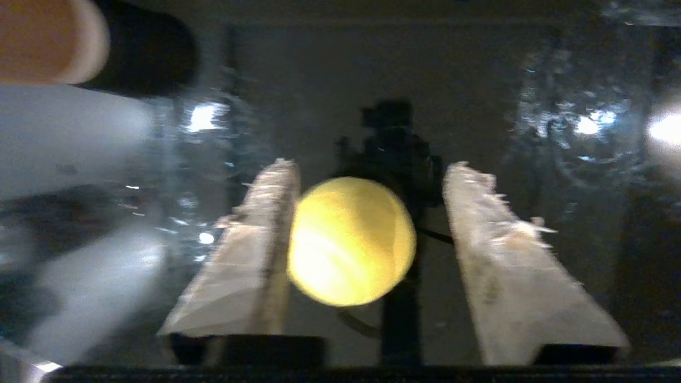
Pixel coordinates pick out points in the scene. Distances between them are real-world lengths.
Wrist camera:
The distance from the spot at pixel <215, 54> to the spot at pixel <586, 263> is 24.7 cm.
The spot at pixel <586, 263> is at a depth of 19.4 cm.
Looking through the camera, the spot at pixel <215, 54> is about 20.0 cm away.
The camera is separated from the spot at pixel <194, 240> by 22.4 cm.
